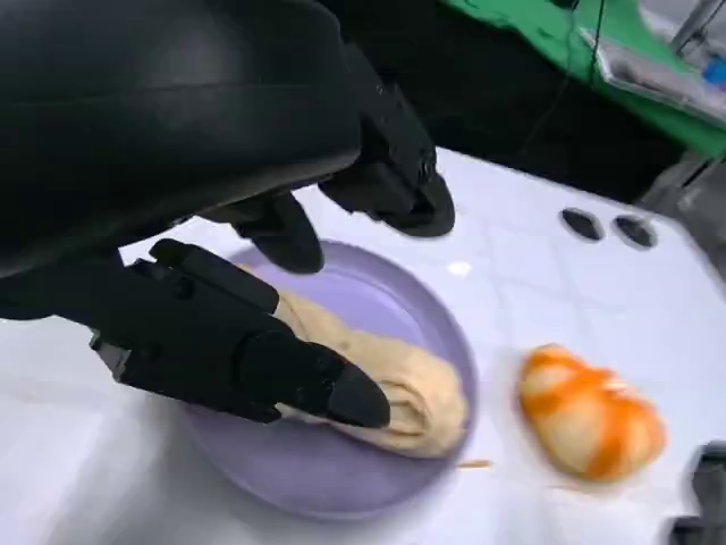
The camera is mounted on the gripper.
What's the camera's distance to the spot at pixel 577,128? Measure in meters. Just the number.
0.769

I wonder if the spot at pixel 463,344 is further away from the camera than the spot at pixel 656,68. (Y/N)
N.

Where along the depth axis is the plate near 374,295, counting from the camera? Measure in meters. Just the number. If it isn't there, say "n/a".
0.348

